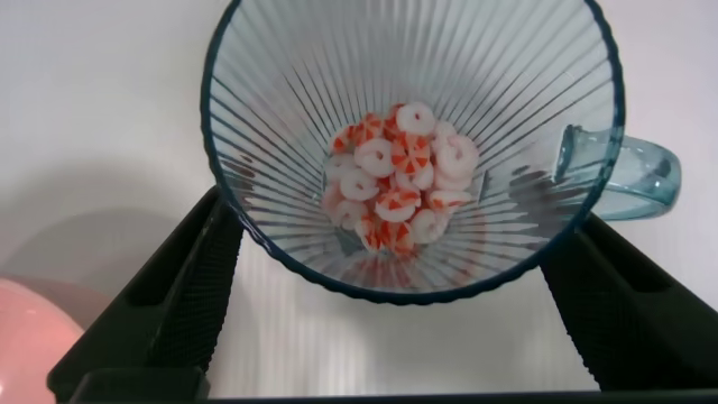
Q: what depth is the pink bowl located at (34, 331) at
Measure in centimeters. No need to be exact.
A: 16 centimetres
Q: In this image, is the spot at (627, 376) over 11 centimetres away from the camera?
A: no
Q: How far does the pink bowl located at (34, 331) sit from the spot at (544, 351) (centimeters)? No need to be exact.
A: 23 centimetres
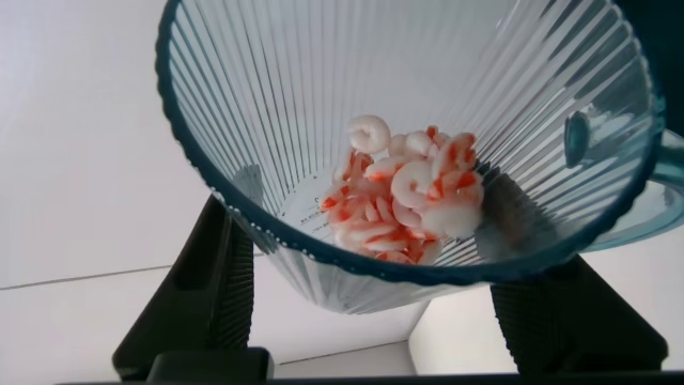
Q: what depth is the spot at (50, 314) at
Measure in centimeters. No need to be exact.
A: 37 centimetres
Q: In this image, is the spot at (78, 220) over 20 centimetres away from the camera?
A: yes
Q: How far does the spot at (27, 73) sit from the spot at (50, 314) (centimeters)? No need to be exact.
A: 29 centimetres
